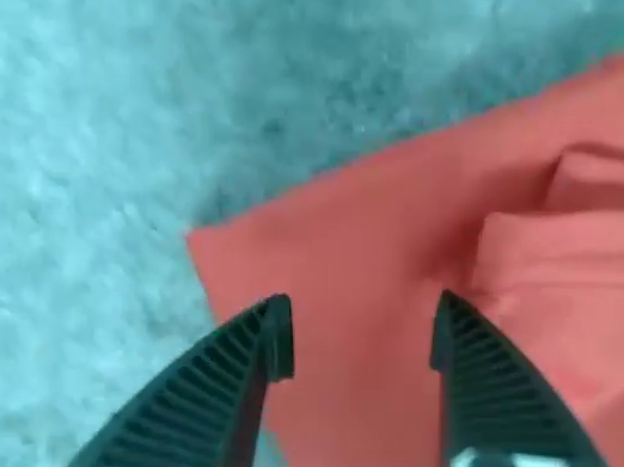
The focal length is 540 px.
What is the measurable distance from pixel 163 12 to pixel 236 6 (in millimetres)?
22

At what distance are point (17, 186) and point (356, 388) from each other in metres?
0.12

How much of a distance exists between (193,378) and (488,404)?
0.05 m

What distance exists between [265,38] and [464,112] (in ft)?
0.21

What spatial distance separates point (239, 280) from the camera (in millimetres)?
167

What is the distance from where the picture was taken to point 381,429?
6.92 inches

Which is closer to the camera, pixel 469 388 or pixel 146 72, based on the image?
pixel 469 388

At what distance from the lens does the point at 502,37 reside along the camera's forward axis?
0.16m

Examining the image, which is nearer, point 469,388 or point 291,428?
point 469,388

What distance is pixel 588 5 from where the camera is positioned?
157 millimetres

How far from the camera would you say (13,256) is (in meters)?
0.17

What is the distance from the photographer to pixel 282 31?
161 mm

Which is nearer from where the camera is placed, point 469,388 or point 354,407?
point 469,388

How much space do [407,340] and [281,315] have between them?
0.206ft

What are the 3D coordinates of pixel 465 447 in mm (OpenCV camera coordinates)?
(23, 32, 82)

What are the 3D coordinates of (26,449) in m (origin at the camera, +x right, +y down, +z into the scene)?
(-0.094, 0.071, 0.183)

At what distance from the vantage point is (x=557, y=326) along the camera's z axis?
5.86 inches

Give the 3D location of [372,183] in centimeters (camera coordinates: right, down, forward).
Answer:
(1.8, -1.5, 16.0)

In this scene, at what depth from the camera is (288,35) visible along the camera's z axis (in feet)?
0.53

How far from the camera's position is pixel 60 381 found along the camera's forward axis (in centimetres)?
17.9

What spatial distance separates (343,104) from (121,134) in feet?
0.23
